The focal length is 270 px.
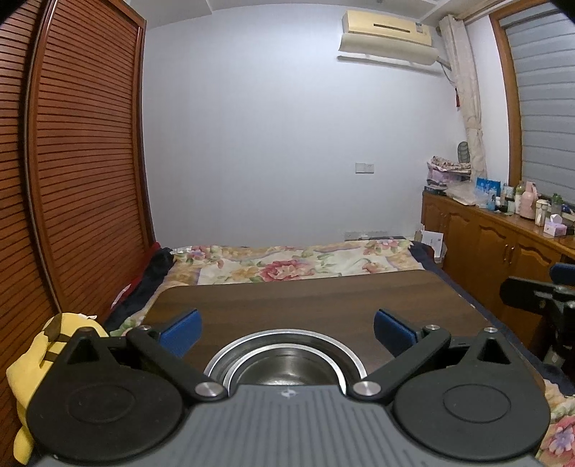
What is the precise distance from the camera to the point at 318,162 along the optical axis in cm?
208.9

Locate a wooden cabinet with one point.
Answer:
(503, 236)

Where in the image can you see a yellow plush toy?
[21, 366]

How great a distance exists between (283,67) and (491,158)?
183.9 cm

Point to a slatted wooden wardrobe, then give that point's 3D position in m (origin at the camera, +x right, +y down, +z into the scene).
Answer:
(72,161), at (-0.738, -0.300, 0.640)

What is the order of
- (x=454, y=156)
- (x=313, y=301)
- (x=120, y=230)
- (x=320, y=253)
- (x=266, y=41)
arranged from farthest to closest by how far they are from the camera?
(x=454, y=156) → (x=266, y=41) → (x=320, y=253) → (x=120, y=230) → (x=313, y=301)

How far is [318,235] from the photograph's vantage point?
90.17 inches

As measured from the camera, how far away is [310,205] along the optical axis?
2.203m

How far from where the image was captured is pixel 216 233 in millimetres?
2235

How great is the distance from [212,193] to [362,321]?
1.927 m

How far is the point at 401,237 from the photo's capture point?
2327 millimetres

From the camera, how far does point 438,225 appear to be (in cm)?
198.1

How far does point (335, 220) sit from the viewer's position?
7.398 ft

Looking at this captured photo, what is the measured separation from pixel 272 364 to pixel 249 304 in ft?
0.762

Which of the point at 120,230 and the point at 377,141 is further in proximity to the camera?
the point at 377,141

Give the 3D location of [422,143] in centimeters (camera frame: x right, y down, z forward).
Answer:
(116.8, -95.4, 205.0)

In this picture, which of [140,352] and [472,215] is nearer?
[140,352]

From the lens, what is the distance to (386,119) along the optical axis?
1.981m

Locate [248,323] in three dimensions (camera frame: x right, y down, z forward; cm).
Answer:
(-7.7, 13.2, 46.8)

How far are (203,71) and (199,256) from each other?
1572mm

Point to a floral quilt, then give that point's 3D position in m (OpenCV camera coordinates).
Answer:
(287, 258), at (-0.019, 0.044, 1.429)

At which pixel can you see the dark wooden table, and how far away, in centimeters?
(287, 298), 54.9 centimeters
